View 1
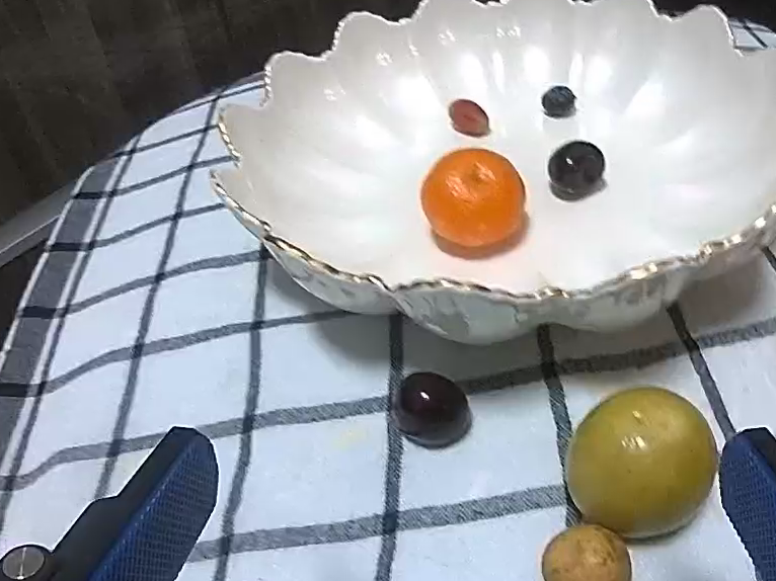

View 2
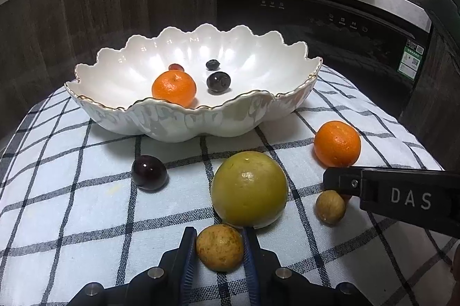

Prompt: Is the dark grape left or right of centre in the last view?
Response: left

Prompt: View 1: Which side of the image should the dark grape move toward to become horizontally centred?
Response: left

